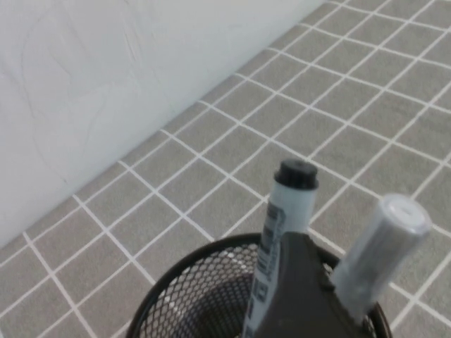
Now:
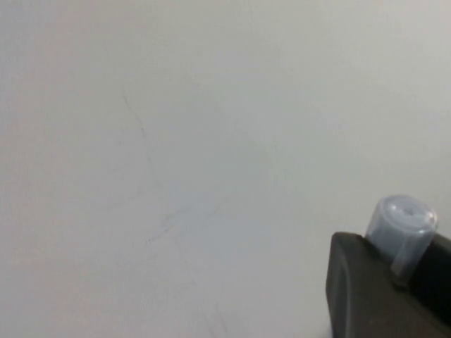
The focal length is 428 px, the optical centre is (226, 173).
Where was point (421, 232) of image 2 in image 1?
moved
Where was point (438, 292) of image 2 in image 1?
on the gripper
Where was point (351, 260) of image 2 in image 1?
on the gripper
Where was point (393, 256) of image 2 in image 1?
on the gripper
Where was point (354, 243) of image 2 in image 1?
on the gripper
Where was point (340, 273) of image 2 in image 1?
on the gripper
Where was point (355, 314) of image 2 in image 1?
on the gripper
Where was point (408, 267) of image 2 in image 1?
on the gripper
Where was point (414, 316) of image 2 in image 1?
on the gripper
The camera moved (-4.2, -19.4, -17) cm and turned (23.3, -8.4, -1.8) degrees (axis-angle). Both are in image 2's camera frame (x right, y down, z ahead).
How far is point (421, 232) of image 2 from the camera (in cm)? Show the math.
Match in image 1: it moved, so can't triangulate
Depth by eye ≈ 9.6 cm
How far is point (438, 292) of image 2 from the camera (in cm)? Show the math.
Match in image 1: it moves with the camera, so can't triangulate
Depth by eye ≈ 9.9 cm
